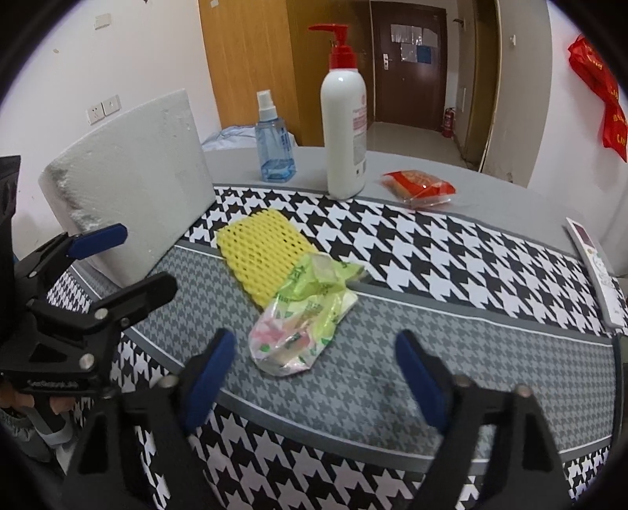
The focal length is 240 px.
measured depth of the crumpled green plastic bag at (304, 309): 14.1 cm
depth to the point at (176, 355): 15.2 cm
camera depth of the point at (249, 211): 27.0 cm
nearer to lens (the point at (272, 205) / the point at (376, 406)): the point at (376, 406)
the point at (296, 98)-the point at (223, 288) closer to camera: the point at (223, 288)
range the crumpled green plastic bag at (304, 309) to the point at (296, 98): 132.8 cm
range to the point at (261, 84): 105.5 cm
